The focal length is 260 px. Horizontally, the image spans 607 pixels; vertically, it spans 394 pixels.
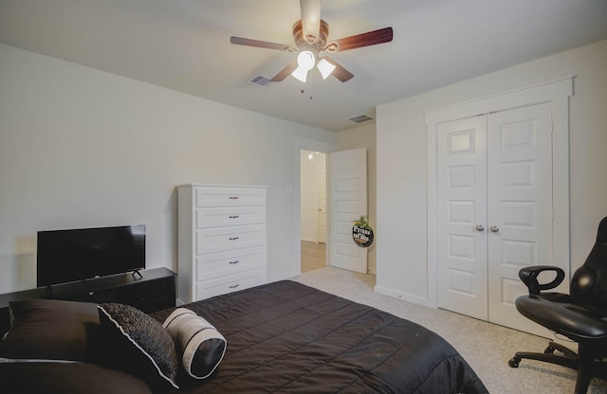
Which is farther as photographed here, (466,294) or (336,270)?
(336,270)

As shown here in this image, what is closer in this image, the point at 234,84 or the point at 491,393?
the point at 491,393

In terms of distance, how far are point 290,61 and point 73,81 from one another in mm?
2083

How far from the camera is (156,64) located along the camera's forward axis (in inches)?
97.7

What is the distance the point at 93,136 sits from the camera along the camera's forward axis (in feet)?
8.44

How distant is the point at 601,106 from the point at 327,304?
2776 millimetres

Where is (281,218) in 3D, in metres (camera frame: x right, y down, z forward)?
(-0.36, 0.34, 4.16)

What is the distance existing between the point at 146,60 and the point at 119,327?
7.85 feet

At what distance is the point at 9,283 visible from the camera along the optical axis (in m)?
2.17

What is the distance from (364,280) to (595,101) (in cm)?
319

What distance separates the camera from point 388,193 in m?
3.50

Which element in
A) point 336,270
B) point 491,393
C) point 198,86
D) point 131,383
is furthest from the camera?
point 336,270

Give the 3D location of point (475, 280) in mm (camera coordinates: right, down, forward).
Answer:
(1850, 902, 2781)

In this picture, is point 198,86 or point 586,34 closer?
point 586,34

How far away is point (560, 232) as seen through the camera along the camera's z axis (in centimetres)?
231

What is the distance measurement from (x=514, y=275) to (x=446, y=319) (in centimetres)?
80

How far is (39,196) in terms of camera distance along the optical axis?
7.55ft

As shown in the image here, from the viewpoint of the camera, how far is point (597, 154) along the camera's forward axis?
7.11 feet

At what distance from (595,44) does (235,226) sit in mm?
3781

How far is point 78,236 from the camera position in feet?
7.50

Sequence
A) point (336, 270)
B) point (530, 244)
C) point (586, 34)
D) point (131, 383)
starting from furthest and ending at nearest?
point (336, 270)
point (530, 244)
point (586, 34)
point (131, 383)

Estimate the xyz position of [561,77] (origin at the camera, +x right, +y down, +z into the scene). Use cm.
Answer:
(231, -107, 231)

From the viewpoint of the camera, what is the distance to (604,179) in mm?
2137
